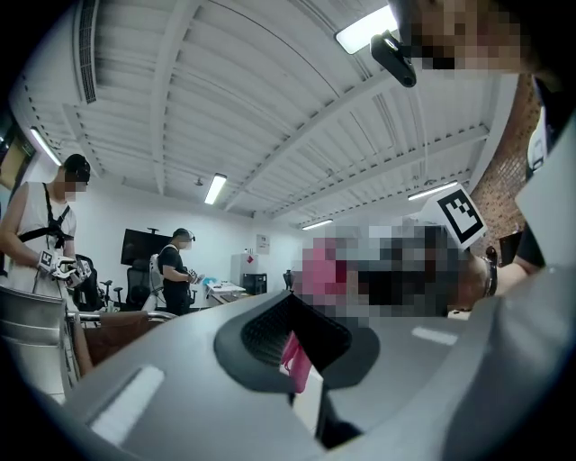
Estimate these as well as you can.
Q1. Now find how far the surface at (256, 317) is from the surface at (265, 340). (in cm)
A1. 2.2 centimeters

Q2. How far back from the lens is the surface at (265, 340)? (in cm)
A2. 7.3 centimeters

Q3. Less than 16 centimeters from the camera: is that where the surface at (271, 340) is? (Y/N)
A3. Y

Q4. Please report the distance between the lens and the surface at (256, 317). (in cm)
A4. 7.0 centimeters

